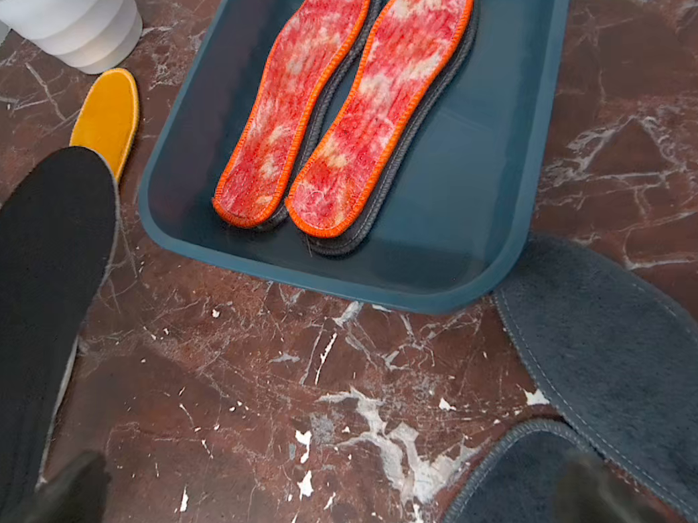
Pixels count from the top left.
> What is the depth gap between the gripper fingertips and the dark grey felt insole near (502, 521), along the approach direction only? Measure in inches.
3.1 in
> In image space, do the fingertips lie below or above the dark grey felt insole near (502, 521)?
Above
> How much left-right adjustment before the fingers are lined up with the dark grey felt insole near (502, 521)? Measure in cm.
Right by 8.7 cm
